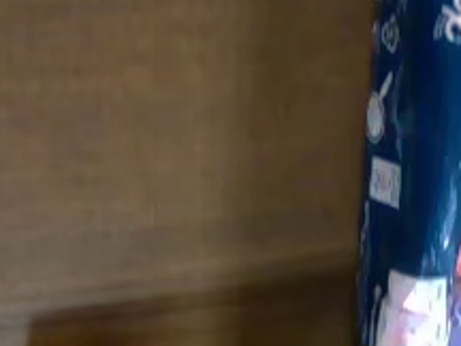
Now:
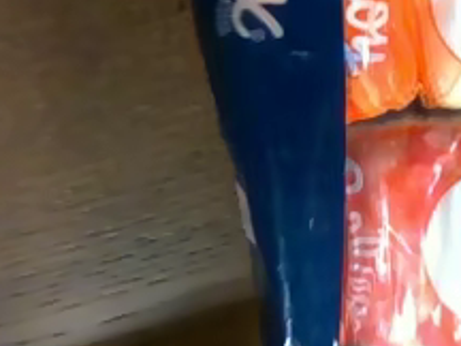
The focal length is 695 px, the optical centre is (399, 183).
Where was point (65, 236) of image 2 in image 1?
[215, 197]
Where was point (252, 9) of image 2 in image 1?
[459, 24]
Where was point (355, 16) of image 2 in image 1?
out of view
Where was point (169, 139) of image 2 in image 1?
[313, 136]
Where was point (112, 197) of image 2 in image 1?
[259, 172]
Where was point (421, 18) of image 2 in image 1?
out of view
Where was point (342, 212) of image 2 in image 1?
out of view
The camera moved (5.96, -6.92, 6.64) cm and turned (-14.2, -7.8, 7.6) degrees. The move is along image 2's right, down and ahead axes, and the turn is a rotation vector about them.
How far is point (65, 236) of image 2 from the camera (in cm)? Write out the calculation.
In image 1: (215, 197)
Lens distortion: small
Without the rotation = (215, 197) rotated by (14.2, 7.8, -7.6) degrees = (303, 42)
Parallax in x = 303 - 65 = 238 px
Pixels from centre = 303 - 399 = -96 px
Depth = (focal length * move right - pixels from centre * move ahead) / parallax = (695 * 5.96 - (-96) * 6.64) / 238 = (4142.2 - (-637.44)) / 238 = 4779.64 / 238 = 20.1 cm
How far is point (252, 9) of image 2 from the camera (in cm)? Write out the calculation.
In image 1: (459, 24)
Lens distortion: small
Without the rotation = (459, 24) rotated by (14.2, 7.8, -7.6) degrees = (530, -192)
Parallax in x = 530 - 252 = 278 px
Pixels from centre = 530 - 399 = 131 px
Depth = (focal length * move right - pixels from centre * move ahead) / parallax = (695 * 5.96 - 131 * 6.64) / 278 = (4142.2 - 869.84) / 278 = 3272.36 / 278 = 11.8 cm
